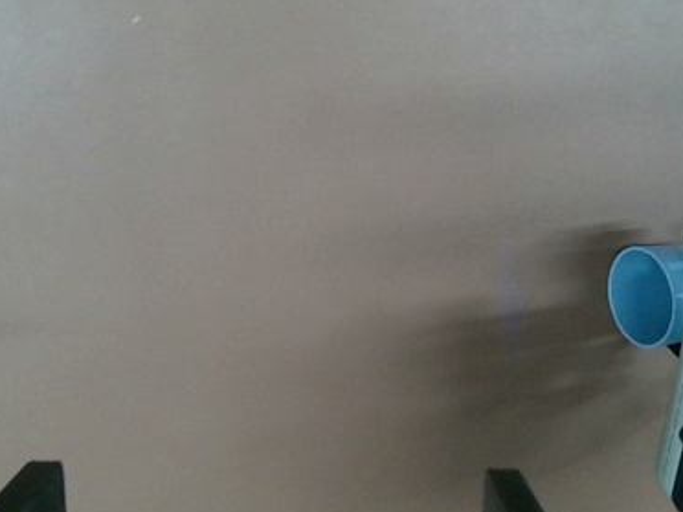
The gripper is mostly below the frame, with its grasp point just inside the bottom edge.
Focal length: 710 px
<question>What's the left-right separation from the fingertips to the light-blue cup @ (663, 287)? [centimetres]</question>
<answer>right: 23.7</answer>
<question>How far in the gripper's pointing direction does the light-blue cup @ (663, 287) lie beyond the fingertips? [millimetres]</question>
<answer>306</answer>
